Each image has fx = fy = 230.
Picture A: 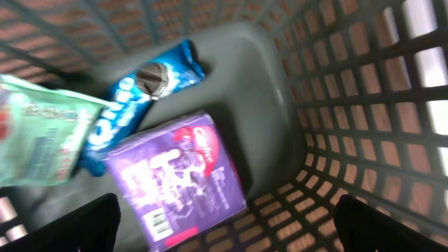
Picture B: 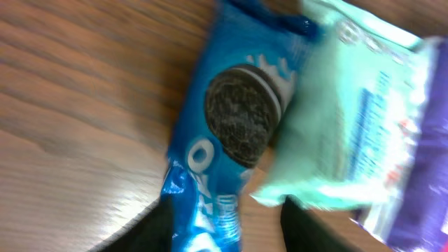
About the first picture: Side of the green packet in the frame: left.
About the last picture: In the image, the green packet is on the right.
